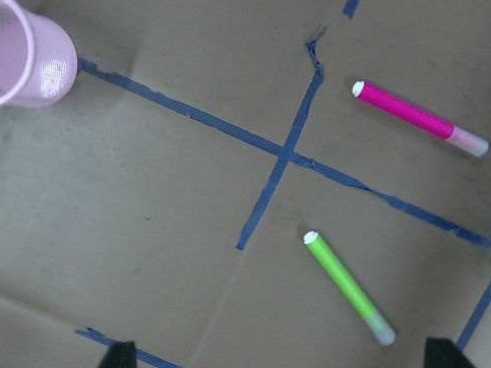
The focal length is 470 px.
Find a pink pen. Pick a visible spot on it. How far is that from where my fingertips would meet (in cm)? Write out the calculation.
Where the fingertips would meet: at (278, 354), depth ≈ 16.0 cm
Pink pen: at (364, 89), depth ≈ 42.0 cm
Ahead = object depth - fingertip depth = 42.0 - 16.0 = 26.0 cm
Right of the fingertips ≈ 9.4 cm
Down from the fingertips ≈ -13.8 cm
Distance = √(ahead² + right² + down²) = √(26.0² + 9.4² + (-13.8)²) = 30.9 cm
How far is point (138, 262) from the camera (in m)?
0.452
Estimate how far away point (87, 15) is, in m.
0.422
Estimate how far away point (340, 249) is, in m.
0.451
